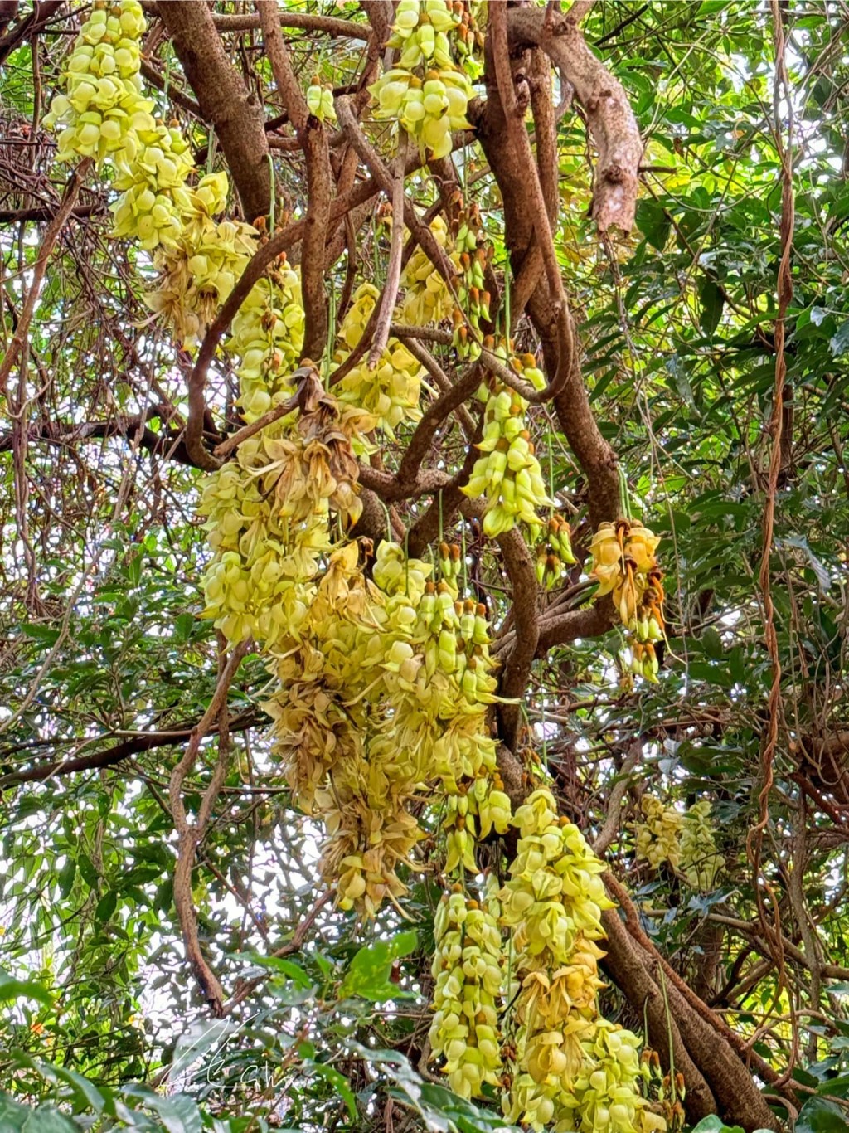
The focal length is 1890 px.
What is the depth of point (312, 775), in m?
2.63
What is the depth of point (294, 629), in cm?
254.3
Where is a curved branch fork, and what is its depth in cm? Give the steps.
Location: (595, 105)
Endpoints: (541, 8), (632, 226)
Size in the image = √((632 − 541)² + (226 − 8)²) = 236 px
Physical size ≈ 30.6 cm
Distance from the camera = focal length × physical size ÷ size in the image = 1890 × 30.6 ÷ 236 = 245.1 cm
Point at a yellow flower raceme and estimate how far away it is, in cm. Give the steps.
Location: (468, 993)
Endpoints: (458, 888), (470, 1096)
Size in the image = √((470 − 458)² + (1096 − 888)²) = 208 px
Physical size ≈ 30.6 cm
Distance from the camera = focal length × physical size ÷ size in the image = 1890 × 30.6 ÷ 208 = 278.0 cm
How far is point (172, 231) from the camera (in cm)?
266.7
